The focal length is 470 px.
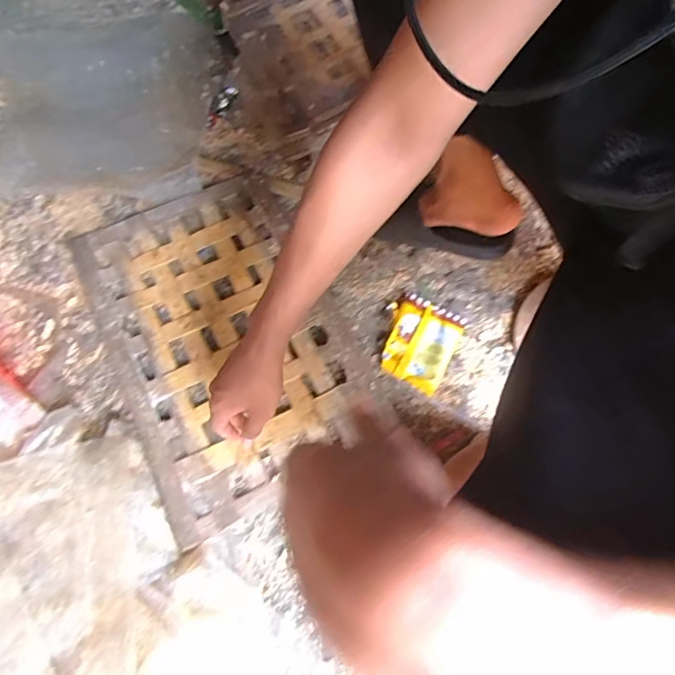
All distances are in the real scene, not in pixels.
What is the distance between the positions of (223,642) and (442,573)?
0.512m

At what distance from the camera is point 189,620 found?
21.28 inches

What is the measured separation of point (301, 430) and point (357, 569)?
536 millimetres

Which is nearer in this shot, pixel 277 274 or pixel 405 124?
pixel 405 124

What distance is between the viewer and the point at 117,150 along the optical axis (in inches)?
32.80

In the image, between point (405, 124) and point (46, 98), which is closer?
point (405, 124)

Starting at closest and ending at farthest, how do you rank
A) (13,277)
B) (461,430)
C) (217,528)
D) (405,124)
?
1. (405,124)
2. (217,528)
3. (461,430)
4. (13,277)

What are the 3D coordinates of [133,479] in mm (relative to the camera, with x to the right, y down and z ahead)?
(-266, 185, 617)

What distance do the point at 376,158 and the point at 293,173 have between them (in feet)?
1.794

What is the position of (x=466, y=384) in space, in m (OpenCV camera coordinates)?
(0.196, 0.071, 0.719)

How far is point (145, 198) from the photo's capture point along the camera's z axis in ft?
2.633

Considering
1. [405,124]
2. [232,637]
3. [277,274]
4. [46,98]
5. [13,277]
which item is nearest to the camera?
[405,124]

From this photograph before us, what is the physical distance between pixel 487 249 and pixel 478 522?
0.685 meters

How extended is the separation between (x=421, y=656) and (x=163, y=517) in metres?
0.559

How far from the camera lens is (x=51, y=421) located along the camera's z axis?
2.095 ft

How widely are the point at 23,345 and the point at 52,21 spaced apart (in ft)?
2.386

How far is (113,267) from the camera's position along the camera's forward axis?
75.6 cm

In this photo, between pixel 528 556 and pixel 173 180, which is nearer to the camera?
pixel 528 556

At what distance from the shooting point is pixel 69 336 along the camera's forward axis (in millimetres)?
721

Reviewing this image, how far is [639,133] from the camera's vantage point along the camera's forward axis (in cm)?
29.5

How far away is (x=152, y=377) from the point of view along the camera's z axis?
693 mm

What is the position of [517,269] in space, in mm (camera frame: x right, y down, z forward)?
(308, -116, 810)

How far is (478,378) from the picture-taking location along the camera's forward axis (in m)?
0.723
